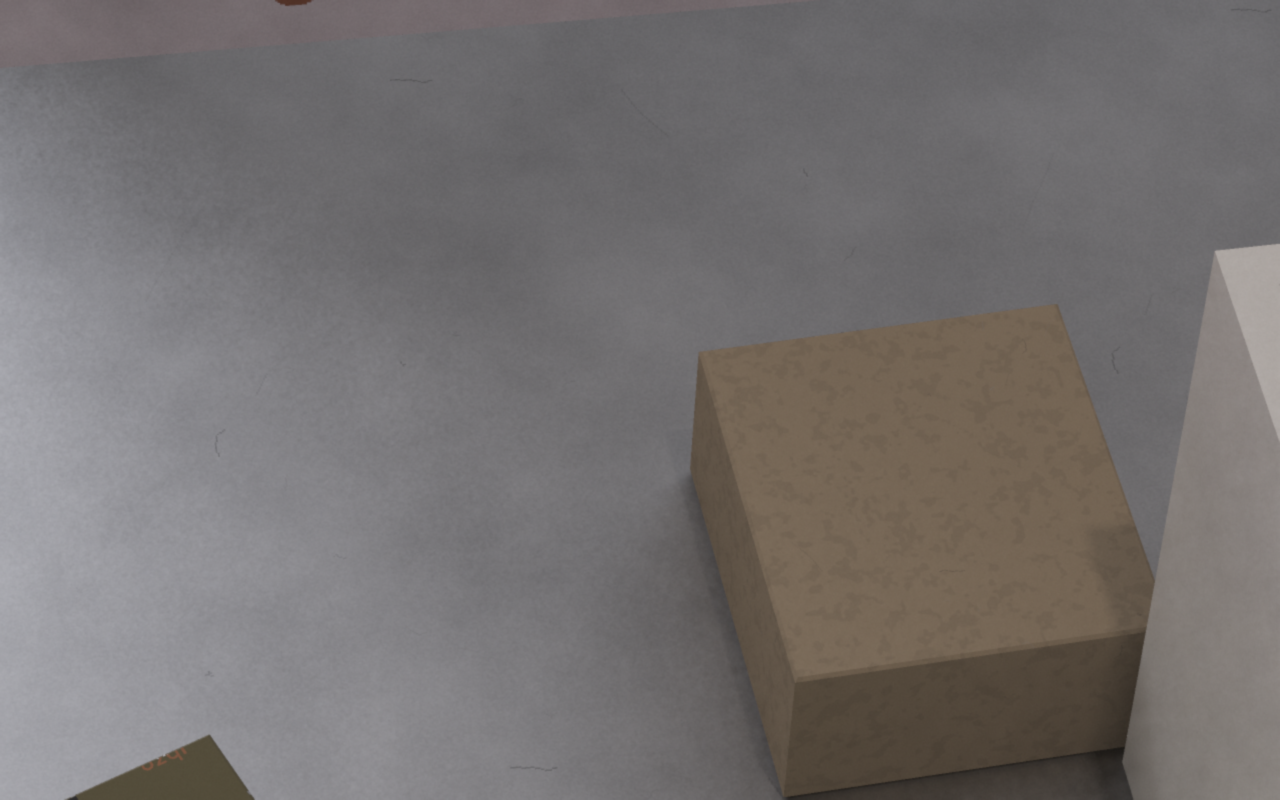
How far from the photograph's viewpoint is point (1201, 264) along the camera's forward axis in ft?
4.241

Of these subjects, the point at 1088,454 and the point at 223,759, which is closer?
the point at 223,759

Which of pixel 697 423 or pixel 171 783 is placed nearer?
pixel 171 783

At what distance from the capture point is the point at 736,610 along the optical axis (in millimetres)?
1207

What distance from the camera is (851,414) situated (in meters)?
1.199

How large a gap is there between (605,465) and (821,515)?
8.0 cm

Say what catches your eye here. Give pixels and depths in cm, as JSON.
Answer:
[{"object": "box", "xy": [921, 547], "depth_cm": 117.5}]

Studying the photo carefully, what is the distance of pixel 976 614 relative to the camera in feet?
3.815

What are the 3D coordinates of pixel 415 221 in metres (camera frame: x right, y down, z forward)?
(-0.055, -0.043, 1.291)

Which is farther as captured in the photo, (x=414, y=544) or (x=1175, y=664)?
(x=414, y=544)

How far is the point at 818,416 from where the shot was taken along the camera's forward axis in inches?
47.19

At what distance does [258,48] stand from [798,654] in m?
0.260

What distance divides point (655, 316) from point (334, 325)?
3.03 inches

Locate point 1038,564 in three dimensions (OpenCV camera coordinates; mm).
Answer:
(88, 36, 1173)

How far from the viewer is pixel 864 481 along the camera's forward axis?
1187 millimetres

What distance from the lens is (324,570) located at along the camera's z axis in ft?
3.999

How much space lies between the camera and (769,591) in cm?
116.6

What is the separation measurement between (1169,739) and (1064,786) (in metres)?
0.047
